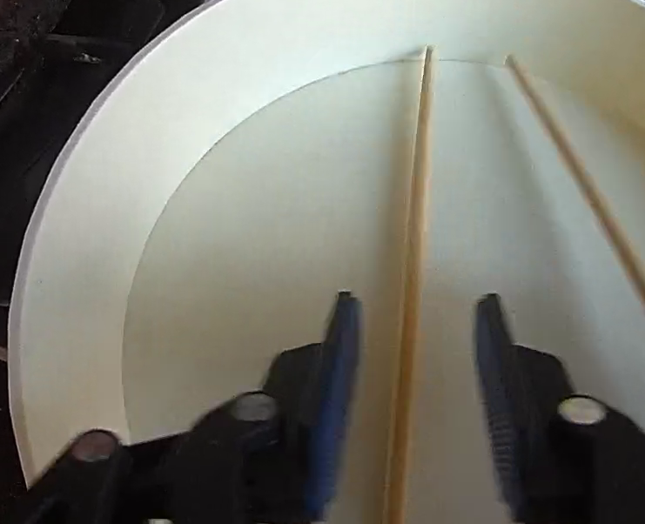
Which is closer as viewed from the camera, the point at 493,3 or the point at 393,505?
the point at 393,505

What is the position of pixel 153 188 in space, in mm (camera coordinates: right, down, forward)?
(-61, -24, 183)

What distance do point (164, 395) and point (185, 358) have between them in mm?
15

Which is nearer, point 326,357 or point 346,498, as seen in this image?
point 326,357

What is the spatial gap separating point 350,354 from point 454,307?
0.270 ft

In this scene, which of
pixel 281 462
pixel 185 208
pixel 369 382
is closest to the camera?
pixel 281 462

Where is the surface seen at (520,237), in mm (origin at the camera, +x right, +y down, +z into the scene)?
(75, -8, 193)

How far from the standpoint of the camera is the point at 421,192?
0.646 feet

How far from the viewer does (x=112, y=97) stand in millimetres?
145

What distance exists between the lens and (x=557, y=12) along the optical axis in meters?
0.20

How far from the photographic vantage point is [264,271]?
18.5cm

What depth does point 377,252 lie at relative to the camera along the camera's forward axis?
0.614 feet

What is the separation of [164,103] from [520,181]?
5.50 inches

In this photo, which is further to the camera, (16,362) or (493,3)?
(493,3)

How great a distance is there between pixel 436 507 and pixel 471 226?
0.10 m

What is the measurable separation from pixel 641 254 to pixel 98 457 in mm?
205

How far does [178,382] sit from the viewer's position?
167mm

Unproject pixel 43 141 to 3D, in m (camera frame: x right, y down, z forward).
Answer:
(-0.123, -0.046, 0.205)

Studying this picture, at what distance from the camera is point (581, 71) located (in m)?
0.21

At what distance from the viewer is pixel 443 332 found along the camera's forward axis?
0.17 meters

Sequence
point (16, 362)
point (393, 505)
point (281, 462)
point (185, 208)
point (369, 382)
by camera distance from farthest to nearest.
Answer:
point (185, 208) > point (369, 382) > point (393, 505) > point (16, 362) > point (281, 462)

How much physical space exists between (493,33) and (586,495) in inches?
8.13

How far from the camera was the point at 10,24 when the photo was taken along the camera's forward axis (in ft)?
0.51
